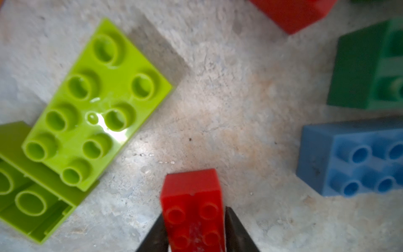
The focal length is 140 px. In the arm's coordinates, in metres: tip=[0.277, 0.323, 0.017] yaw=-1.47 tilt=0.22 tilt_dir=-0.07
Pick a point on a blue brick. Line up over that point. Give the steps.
Blue brick: pixel (353, 157)
Going straight down, the gripper lands at: (197, 213)
Offset right in the picture ≈ 0.075 m
Offset up in the picture ≈ 0.046 m
Picture right, in the arm's axes = (cos(yaw), sin(yaw)) = (cos(-1.47), sin(-1.47)) = (0.101, -0.995)
Picture up, in the arm's axes = (-sin(yaw), cos(yaw)) = (0.995, 0.101)
Move = offset right × picture right + offset up × picture up = 0.075 × (0.101, -0.995) + 0.046 × (0.995, 0.101) = (0.053, -0.070) m
Goal = tip + move = (0.277, 0.323) + (0.053, -0.070) = (0.330, 0.253) m
Distance to move = √(0.053² + (-0.070)²) = 0.088 m
Lined up to begin with (within 0.02 m)? 0.088 ≥ 0.02, so no
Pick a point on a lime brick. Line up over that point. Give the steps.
Lime brick: pixel (95, 104)
Going straight down, the gripper lands at: (197, 213)
Offset right in the picture ≈ -0.043 m
Offset up in the picture ≈ 0.069 m
Picture right, in the arm's axes = (cos(yaw), sin(yaw)) = (cos(-1.47), sin(-1.47)) = (0.101, -0.995)
Picture up, in the arm's axes = (-sin(yaw), cos(yaw)) = (0.995, 0.101)
Move = offset right × picture right + offset up × picture up = -0.043 × (0.101, -0.995) + 0.069 × (0.995, 0.101) = (0.064, 0.050) m
Goal = tip + move = (0.277, 0.323) + (0.064, 0.050) = (0.341, 0.373) m
Distance to move = √(0.064² + 0.050²) = 0.081 m
Lined up to begin with (within 0.02 m)? 0.081 ≥ 0.02, so no
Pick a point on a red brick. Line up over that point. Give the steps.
Red brick: pixel (190, 191)
Going straight down, the gripper lands at: (197, 213)
Offset right in the picture ≈ -0.004 m
Offset up in the picture ≈ 0.029 m
Picture right, in the arm's axes = (cos(yaw), sin(yaw)) = (cos(-1.47), sin(-1.47)) = (0.101, -0.995)
Picture up, in the arm's axes = (-sin(yaw), cos(yaw)) = (0.995, 0.101)
Move = offset right × picture right + offset up × picture up = -0.004 × (0.101, -0.995) + 0.029 × (0.995, 0.101) = (0.028, 0.007) m
Goal = tip + move = (0.277, 0.323) + (0.028, 0.007) = (0.305, 0.330) m
Distance to move = √(0.028² + 0.007²) = 0.029 m
Lined up to begin with (within 0.02 m)? 0.029 ≥ 0.02, so no
